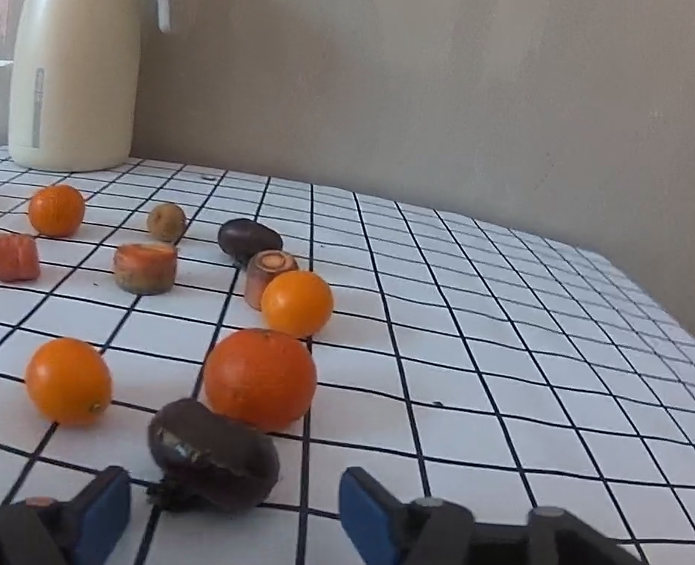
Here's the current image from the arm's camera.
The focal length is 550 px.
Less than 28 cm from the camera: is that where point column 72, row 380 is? yes
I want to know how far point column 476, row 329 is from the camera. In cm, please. 35.6 cm
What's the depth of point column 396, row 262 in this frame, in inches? 17.3 in
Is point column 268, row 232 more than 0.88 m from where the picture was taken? no
